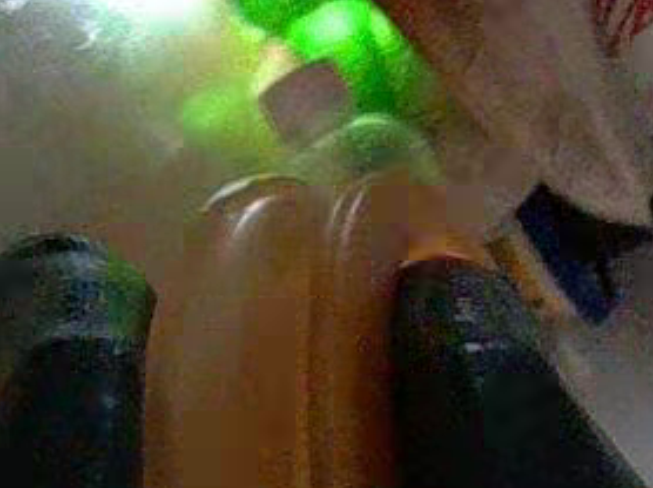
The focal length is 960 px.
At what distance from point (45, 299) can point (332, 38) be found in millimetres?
325

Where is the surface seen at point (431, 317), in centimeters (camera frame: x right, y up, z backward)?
(0.8, -0.6, -8.1)

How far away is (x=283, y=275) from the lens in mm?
88

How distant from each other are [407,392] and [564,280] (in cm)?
46.2

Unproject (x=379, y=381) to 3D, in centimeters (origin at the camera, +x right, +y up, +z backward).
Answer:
(0.4, -1.1, -7.9)

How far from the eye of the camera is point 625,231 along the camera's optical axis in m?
0.54

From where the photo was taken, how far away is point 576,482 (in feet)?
0.21

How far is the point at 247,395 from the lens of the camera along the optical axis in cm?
7.8

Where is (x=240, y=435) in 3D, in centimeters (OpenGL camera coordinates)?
(-0.7, -1.5, -7.6)

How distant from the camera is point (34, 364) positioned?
0.236 feet

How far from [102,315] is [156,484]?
15mm

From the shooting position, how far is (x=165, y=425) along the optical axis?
79 millimetres

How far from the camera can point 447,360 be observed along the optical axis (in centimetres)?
7.5

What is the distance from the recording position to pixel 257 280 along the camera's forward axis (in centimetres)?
8.8

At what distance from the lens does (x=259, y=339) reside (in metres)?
0.08
